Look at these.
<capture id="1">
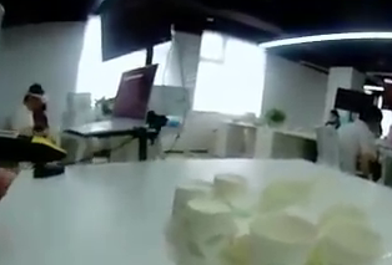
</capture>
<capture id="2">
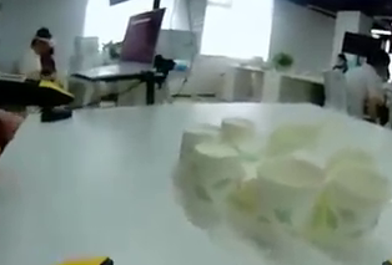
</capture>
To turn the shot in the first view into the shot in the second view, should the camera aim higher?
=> No.
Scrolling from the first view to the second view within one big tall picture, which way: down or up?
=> Down.
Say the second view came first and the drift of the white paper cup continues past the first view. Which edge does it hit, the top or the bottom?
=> The bottom.
